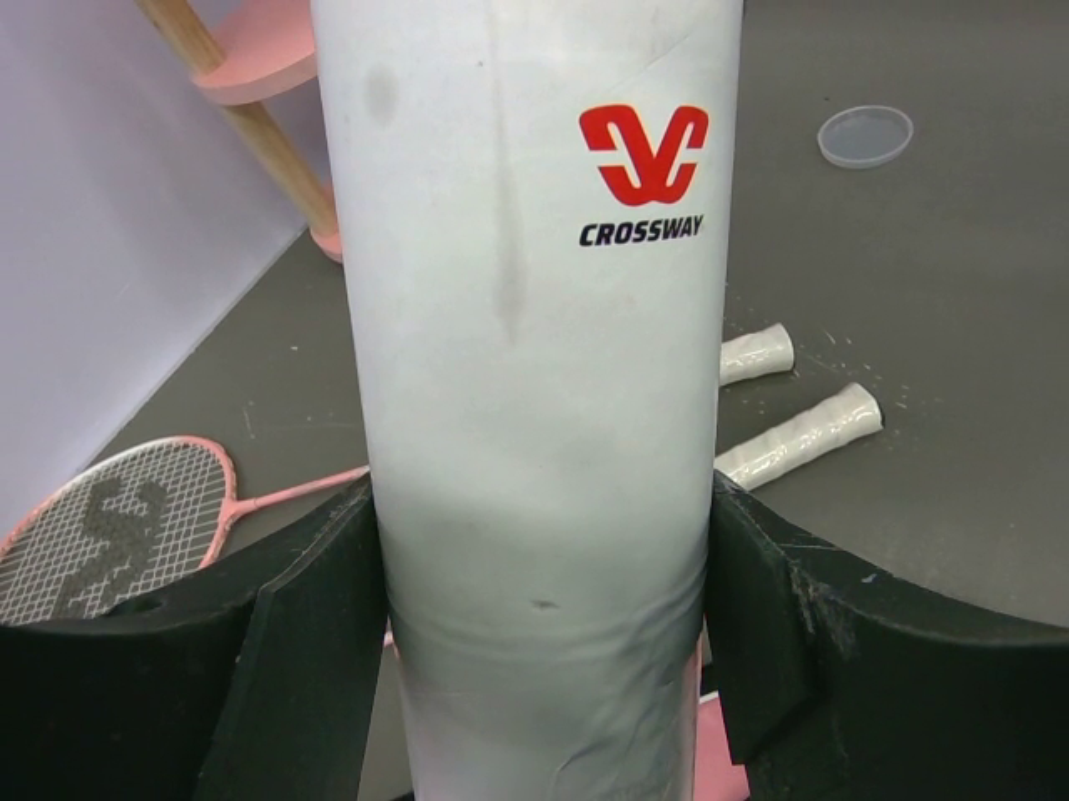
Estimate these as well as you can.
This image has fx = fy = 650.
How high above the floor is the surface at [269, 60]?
0.193 m
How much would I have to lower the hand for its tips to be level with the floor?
0.238 m
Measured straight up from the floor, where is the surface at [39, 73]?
0.227 m
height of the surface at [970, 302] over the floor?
0.000 m
